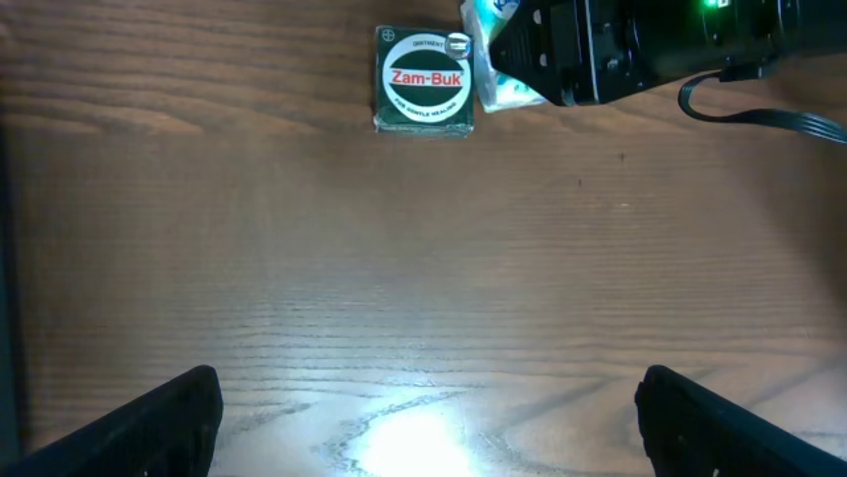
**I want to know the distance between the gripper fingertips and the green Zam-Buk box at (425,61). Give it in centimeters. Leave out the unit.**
22.7

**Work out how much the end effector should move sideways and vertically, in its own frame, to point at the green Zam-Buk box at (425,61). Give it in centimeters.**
left: 0.1, up: 5.4

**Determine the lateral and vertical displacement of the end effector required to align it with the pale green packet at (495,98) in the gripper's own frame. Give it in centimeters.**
right: 4.3, up: 3.3

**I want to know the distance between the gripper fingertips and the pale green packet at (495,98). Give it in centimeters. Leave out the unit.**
21.9

